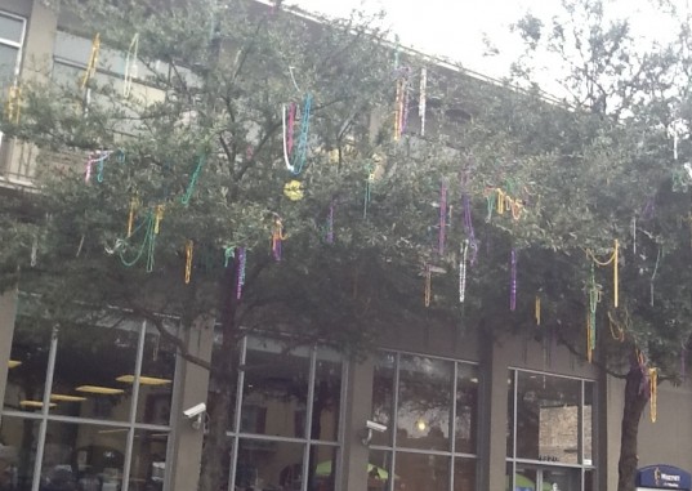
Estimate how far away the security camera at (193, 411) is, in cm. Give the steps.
Edges: (184, 415), (206, 405)
Actual span ~ 36.6 cm
Apparent span = sqrt((206 - 184)**2 + (415 - 405)**2) = 24 px
Focal length ~ 870 px
Depth = focal length * actual span / apparent span = 870 * 36.6 / 24 = 1326.8 cm
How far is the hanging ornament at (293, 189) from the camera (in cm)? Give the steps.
Edges: (293, 179), (293, 201)
Actual span ~ 23.2 cm
Apparent span = 201 - 179 = 22 px
Depth = focal length * actual span / apparent span = 870 * 23.2 / 22 = 917.5 cm
